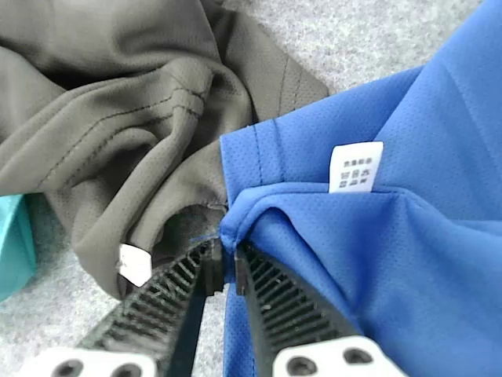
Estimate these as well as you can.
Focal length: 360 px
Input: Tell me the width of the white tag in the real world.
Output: Probably around 0.5 in.
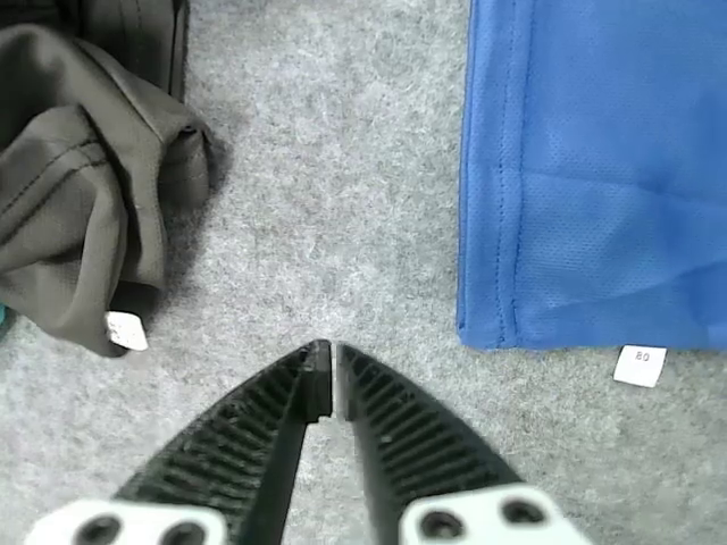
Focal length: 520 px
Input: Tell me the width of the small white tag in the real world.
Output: Probably around 0.6 in.
